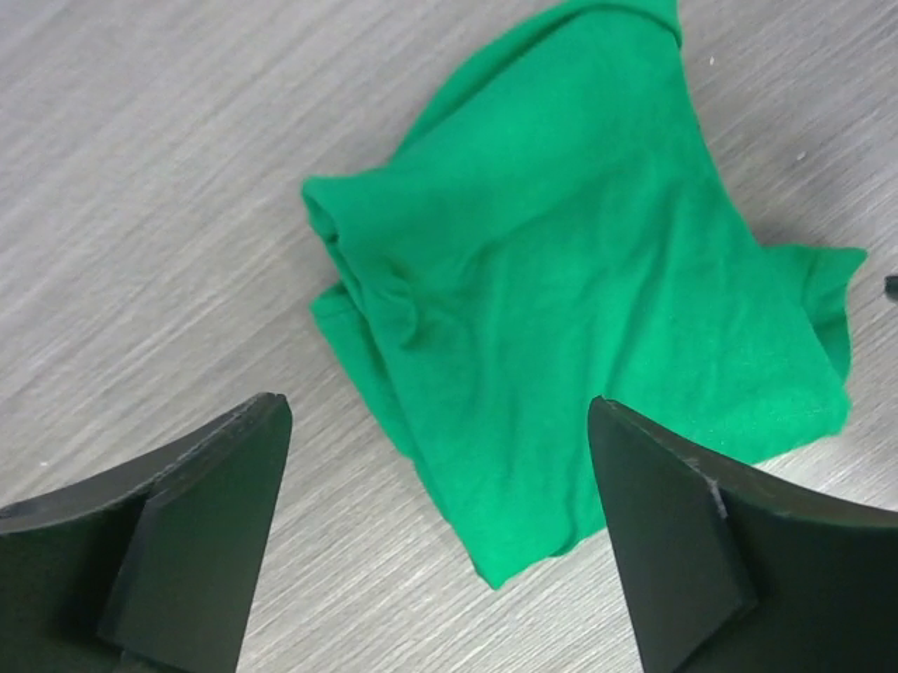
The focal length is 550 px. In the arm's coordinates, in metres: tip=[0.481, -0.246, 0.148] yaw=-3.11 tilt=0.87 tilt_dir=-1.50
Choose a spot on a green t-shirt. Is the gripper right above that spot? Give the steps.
Green t-shirt: at (550, 253)
Going straight down, the gripper lands at: (449, 380)
Offset right in the image ≈ 0.044 m
Offset up in the image ≈ 0.055 m
Image right, in the arm's axes = (cos(yaw), sin(yaw)) = (cos(-3.11), sin(-3.11)) = (-1.000, -0.032)
Image up, in the arm's axes = (-sin(yaw), cos(yaw)) = (0.032, -1.000)
Move = offset right · image right + offset up · image up = 0.044 · (-1.000, -0.032) + 0.055 · (0.032, -1.000) = (-0.042, -0.056) m
Target = tip + move = (0.481, -0.246) + (-0.042, -0.056) = (0.439, -0.302) m
Distance to move = √((-0.042)² + (-0.056)²) = 0.070 m
Lined up (within 0.02 m)? 0.070 ≥ 0.02, so no
